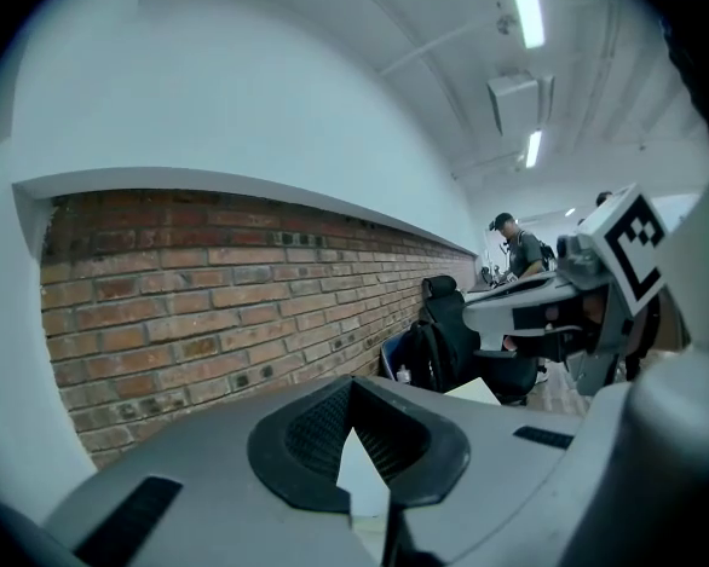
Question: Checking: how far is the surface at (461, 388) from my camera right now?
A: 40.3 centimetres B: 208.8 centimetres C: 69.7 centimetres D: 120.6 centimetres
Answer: A

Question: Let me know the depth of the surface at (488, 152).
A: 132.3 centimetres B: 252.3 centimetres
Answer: B

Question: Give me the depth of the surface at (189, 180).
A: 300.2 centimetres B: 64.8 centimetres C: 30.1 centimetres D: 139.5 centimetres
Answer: C

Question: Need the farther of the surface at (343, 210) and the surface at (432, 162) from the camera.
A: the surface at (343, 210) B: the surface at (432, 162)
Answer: B

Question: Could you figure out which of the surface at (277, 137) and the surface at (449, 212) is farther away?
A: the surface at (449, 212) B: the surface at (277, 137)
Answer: A

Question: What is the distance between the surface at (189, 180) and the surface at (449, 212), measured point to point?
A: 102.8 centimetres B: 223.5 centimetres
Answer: B

